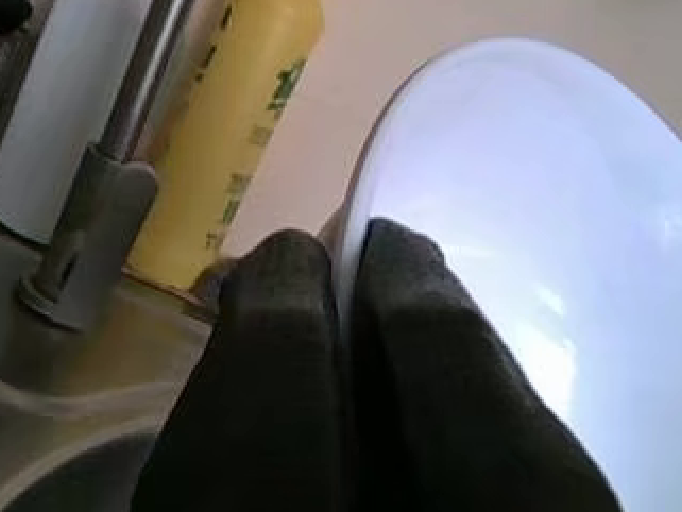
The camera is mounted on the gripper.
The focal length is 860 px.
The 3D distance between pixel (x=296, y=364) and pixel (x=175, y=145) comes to 351 mm.
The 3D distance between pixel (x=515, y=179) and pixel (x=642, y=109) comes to 35 mm.
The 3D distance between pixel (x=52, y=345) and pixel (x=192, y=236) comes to 107 mm.
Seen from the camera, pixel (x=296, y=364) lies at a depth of 67 mm.
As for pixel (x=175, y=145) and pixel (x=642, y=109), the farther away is pixel (x=175, y=145).
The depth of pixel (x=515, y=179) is 167 mm.
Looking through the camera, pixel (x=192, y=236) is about 417 mm away.
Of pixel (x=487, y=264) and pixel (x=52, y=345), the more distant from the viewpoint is pixel (x=52, y=345).
